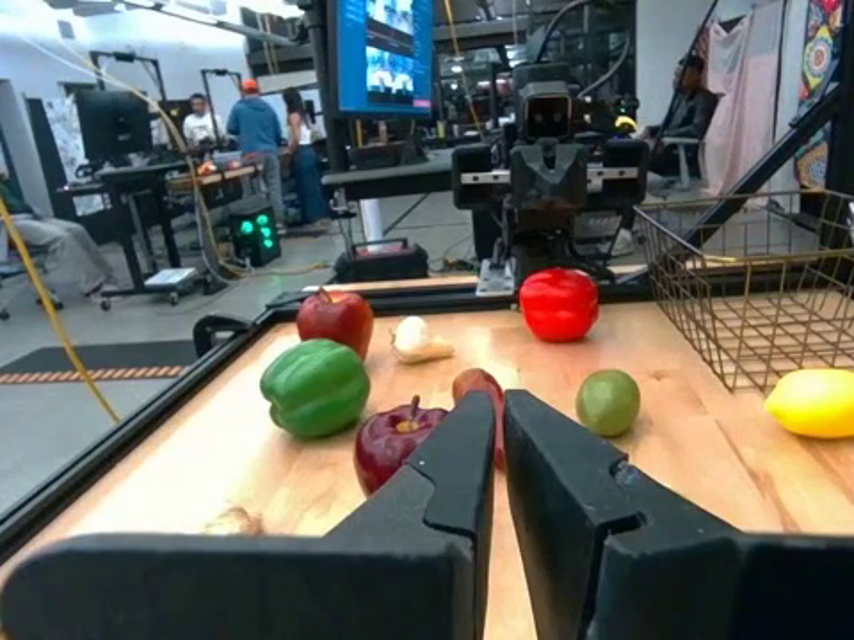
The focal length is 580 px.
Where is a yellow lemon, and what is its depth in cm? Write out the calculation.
Pixel: (822, 402)
Opposite edges: (822, 370), (822, 436)
Size in pixels = 436 - 370 = 66 px
Actual size ≈ 4.7 cm
Distance = focal length × actual size / size in pixels = 580 × 4.7 / 66 = 41.3 cm
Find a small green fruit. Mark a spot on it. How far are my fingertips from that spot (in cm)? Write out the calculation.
Where the fingertips would meet: at (499, 426), depth ≈ 11.0 cm
Small green fruit: at (605, 399), depth ≈ 43.9 cm
Forward = object depth - fingertip depth = 43.9 - 11.0 = 32.9 cm
Right of the fingertips ≈ 11.2 cm
Down from the fingertips ≈ 3.7 cm
Distance = √(forward² + right² + down²) = √(32.9² + 11.2² + 3.7²) = 35.0 cm
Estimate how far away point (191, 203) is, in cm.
440.1
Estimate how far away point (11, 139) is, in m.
4.653
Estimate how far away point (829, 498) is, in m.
0.350
